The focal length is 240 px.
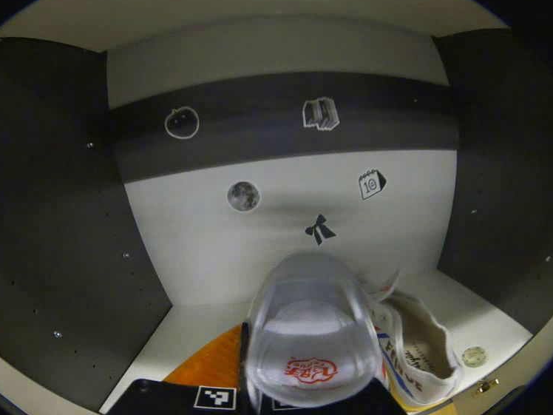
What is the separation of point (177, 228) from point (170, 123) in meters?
0.16

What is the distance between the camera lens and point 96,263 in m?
0.19

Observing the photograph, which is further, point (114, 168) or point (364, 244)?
point (364, 244)

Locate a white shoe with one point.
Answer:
(308, 339)

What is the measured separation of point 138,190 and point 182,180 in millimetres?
67

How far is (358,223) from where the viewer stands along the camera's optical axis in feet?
1.08

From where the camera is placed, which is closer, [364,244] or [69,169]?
[69,169]

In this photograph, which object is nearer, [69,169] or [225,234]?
[69,169]

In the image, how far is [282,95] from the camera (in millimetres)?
253

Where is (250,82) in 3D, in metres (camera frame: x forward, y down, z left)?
(0.243, -0.168, 0.027)

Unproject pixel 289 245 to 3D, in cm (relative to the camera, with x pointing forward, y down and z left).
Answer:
(33.2, 6.2, -1.9)

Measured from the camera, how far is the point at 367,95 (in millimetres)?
260

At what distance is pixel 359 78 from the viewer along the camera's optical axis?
250 millimetres

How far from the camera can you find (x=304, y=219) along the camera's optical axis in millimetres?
318

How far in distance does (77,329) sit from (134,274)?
13.9 cm

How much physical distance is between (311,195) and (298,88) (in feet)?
0.51

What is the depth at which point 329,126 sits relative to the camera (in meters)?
0.27

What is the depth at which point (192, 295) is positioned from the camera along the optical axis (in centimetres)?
35.4
